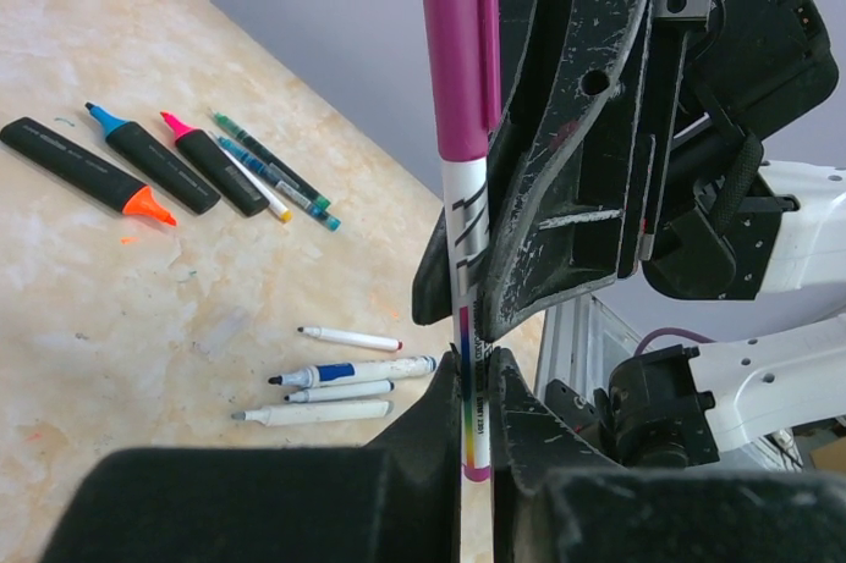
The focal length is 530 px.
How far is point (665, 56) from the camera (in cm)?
17.6
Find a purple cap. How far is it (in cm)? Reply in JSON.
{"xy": [470, 23], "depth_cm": 9.6}
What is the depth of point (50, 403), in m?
0.251
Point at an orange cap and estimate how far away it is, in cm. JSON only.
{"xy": [142, 207], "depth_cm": 33.3}
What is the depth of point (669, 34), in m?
0.172
